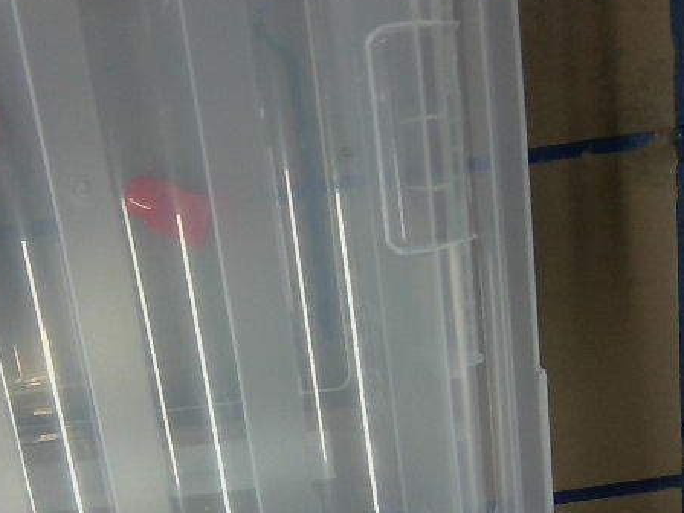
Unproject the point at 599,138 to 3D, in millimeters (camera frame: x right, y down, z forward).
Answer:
(164, -75, 461)

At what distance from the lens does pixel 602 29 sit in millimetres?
450

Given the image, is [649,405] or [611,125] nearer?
[611,125]

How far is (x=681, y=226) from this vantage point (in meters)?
0.474

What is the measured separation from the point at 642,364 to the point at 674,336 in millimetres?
28

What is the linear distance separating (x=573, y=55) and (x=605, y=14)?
3.0cm

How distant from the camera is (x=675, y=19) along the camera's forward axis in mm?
452

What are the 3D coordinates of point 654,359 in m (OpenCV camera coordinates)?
(0.213, 0.071, 0.488)

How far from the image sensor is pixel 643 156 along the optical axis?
1.525 feet

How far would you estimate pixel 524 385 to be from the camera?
0.293 metres

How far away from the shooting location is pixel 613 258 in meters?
0.474

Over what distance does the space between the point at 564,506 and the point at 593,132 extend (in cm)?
26.1

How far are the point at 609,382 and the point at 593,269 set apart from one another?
8.1 centimetres

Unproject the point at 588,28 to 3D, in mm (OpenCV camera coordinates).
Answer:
(152, -141, 450)

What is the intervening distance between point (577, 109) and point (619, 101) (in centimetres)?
2.6

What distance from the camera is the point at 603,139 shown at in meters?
0.461

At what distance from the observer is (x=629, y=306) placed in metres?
0.481

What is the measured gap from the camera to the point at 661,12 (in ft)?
1.478

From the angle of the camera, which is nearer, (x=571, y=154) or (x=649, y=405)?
(x=571, y=154)

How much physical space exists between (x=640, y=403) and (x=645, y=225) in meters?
0.124

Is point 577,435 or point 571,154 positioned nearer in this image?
point 571,154
